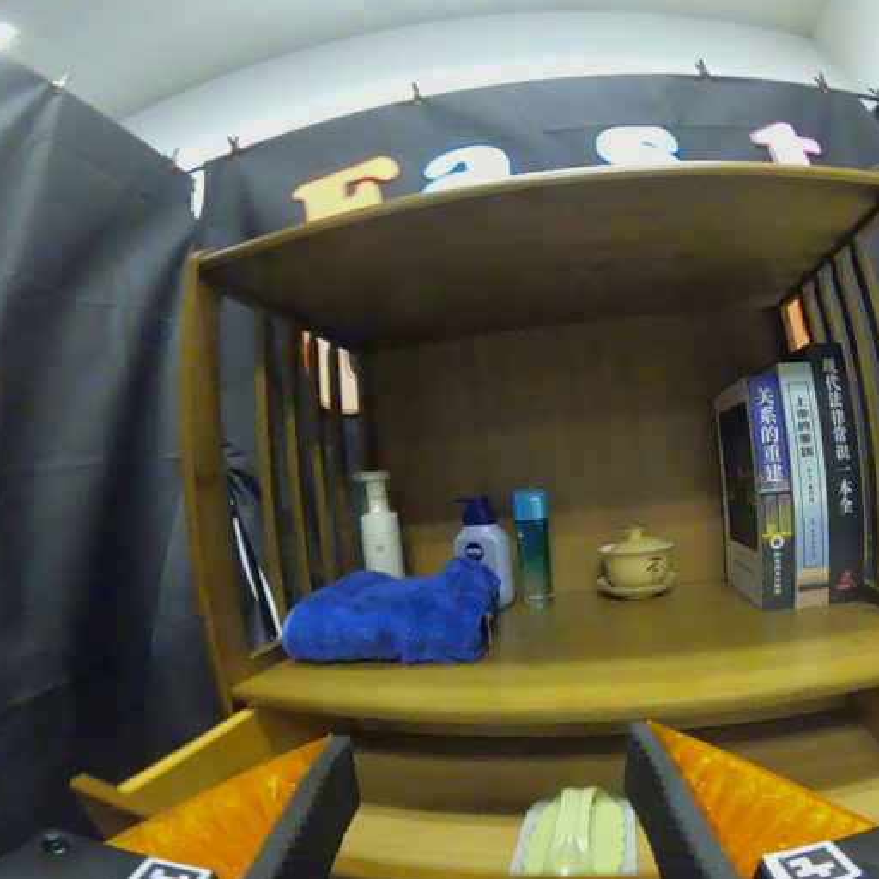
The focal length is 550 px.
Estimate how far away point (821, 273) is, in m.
0.438
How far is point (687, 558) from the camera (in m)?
0.631
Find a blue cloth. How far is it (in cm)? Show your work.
Position in the image: (378, 617)
Endpoints: (294, 609), (491, 609)
Size in pixels = 491 − 294 = 197 px
Physical size ≈ 16.2 cm
Distance = focal length × physical size / size in pixels = 550 × 16.2 / 197 = 45.2 cm
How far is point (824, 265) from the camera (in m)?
0.425
